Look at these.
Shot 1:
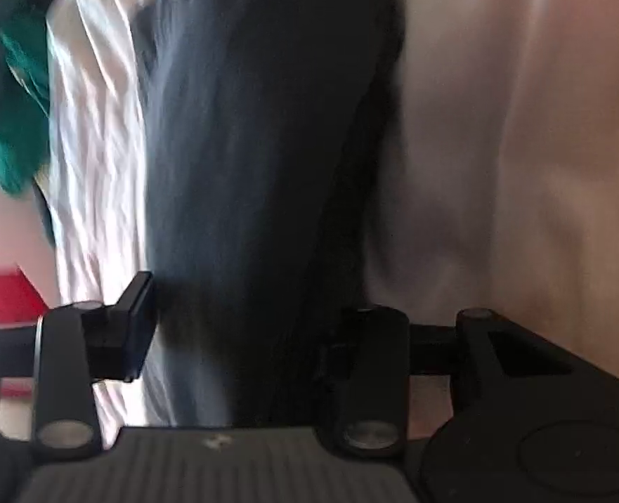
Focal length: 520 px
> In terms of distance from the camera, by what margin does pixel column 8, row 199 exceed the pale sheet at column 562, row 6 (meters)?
1.566 m
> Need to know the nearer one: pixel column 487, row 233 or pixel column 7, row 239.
pixel column 487, row 233
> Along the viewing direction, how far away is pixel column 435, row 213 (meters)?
0.150 m
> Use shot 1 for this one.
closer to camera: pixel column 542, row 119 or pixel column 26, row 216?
pixel column 542, row 119
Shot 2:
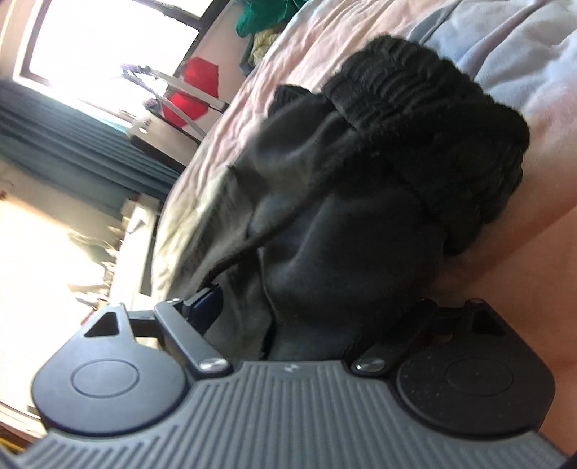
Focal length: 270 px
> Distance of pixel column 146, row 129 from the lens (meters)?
1.051 m
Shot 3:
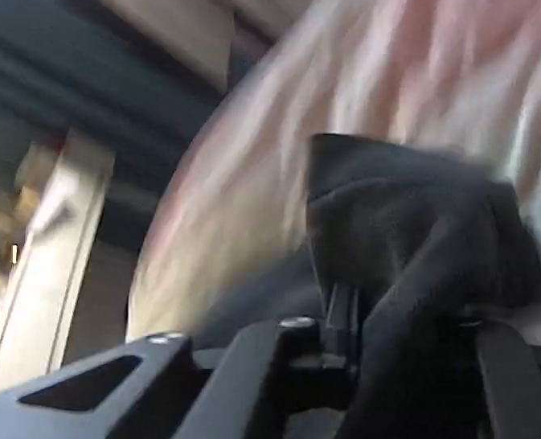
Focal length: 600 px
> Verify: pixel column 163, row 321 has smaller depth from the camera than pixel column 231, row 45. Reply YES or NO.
YES
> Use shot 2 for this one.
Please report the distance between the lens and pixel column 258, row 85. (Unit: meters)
0.528 m
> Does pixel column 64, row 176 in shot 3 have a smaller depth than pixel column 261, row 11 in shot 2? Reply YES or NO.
NO
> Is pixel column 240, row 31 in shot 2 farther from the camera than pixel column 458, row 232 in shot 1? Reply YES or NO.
YES
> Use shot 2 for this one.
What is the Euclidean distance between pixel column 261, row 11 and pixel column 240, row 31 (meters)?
0.176 m
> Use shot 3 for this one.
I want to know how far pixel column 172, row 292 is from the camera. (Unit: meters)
0.470 m
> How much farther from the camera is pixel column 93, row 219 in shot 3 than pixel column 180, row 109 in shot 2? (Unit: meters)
0.402 m
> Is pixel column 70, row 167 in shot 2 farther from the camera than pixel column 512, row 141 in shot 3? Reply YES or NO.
YES
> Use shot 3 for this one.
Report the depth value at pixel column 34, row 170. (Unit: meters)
1.779 m
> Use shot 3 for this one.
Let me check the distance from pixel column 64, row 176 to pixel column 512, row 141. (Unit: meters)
1.596 m
